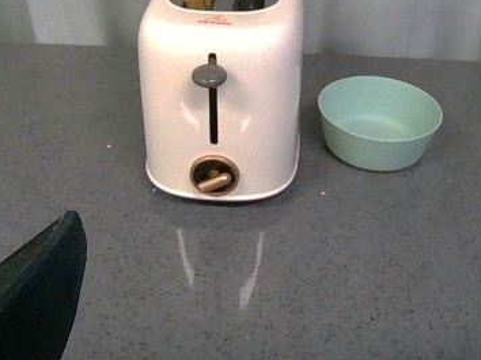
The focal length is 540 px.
Q1. What's the along-axis gap between the gripper tips and the cream toaster @ 219,93?
A) 13.3 centimeters B) 26.9 centimeters
A1. B) 26.9 centimeters

Q2. Tell me the sideways distance I'd have to cover to line up with the cream toaster @ 219,93.
A) 2.9 centimeters right B) 2.9 centimeters left
A2. B) 2.9 centimeters left

